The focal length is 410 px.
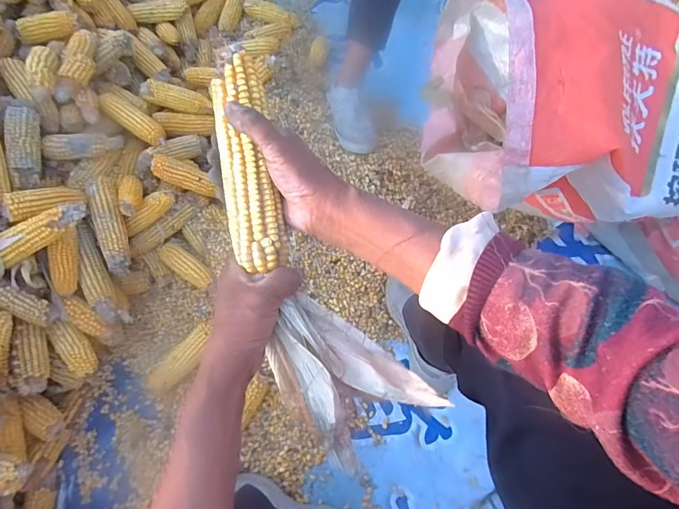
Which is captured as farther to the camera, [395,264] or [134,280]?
[134,280]

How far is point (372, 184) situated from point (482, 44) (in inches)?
11.89

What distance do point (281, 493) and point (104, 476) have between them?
345mm

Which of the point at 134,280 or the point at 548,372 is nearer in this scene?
the point at 548,372

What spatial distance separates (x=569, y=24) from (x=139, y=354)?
870mm

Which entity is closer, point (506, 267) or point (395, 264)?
point (506, 267)

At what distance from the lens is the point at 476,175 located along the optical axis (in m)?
0.594

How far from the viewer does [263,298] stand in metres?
0.319

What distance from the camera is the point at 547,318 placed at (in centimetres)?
27.1

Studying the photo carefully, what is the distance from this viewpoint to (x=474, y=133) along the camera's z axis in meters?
0.740

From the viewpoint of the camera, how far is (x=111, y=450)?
75.0 centimetres

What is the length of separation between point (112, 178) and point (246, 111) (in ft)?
1.918

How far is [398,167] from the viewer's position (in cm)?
83.6

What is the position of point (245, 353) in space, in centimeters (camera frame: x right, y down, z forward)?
(-7.0, 7.4, 30.6)

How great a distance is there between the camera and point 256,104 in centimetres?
33.8

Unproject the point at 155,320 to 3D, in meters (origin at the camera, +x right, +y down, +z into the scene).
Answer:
(-0.371, 0.134, 0.824)

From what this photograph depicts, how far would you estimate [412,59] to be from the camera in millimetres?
1004

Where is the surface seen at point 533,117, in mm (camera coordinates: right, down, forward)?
(221, -156, 464)

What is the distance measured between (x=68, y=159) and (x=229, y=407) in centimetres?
65.8

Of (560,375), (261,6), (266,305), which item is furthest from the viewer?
(261,6)

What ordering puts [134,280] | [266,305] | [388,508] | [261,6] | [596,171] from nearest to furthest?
1. [266,305]
2. [596,171]
3. [388,508]
4. [134,280]
5. [261,6]

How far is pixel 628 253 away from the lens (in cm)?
73.8

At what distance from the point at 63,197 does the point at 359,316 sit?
544 mm
